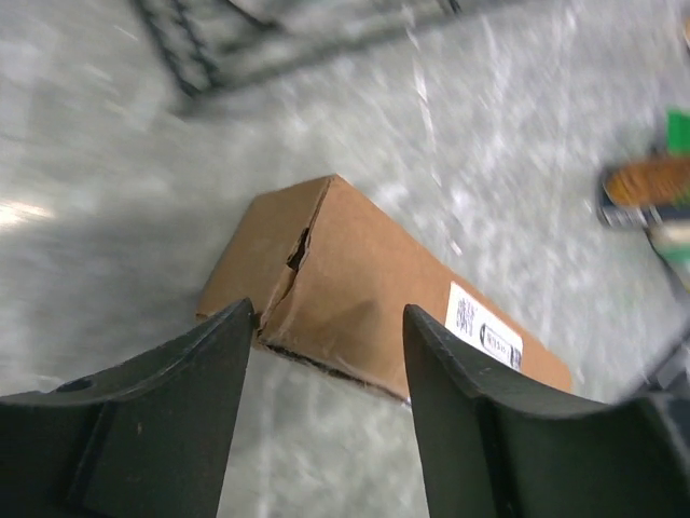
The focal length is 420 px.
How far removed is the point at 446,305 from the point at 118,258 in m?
0.155

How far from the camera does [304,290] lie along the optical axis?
154mm

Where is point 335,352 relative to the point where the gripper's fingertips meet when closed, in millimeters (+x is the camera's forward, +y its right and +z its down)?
(12, 3, 17)

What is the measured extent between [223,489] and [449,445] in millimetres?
183

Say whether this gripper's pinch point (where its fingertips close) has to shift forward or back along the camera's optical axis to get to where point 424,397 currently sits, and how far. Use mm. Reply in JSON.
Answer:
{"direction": "back", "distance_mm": 40}

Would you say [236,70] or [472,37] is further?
[472,37]

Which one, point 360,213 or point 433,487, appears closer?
point 433,487

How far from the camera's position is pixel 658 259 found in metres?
0.564

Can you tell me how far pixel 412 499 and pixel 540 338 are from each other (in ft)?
0.633

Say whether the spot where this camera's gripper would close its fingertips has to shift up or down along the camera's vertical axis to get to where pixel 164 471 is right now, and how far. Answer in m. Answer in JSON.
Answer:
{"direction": "down", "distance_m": 0.021}

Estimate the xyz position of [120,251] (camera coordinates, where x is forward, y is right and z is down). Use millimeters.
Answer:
(191, -102, -4)

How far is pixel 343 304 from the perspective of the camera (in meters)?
0.165

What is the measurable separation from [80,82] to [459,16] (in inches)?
10.56

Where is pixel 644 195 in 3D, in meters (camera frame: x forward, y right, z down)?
(0.412, 0.297, -0.065)

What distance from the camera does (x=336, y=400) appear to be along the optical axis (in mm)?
264

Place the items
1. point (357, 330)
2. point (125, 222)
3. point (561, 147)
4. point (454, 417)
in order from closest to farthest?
point (454, 417) < point (357, 330) < point (125, 222) < point (561, 147)

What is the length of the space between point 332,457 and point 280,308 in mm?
155

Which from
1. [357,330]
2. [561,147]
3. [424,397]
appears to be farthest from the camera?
[561,147]

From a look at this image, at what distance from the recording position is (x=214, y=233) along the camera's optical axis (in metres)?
0.215

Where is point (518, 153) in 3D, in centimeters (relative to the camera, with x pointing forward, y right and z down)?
(36.8, 15.3, -9.4)

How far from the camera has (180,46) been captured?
0.200 meters

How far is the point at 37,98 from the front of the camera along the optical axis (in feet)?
0.560

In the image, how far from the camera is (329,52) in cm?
25.1

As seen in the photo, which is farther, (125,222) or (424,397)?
(125,222)

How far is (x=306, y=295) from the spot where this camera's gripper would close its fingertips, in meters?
0.011

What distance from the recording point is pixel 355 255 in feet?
0.562

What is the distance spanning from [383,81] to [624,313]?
431 mm
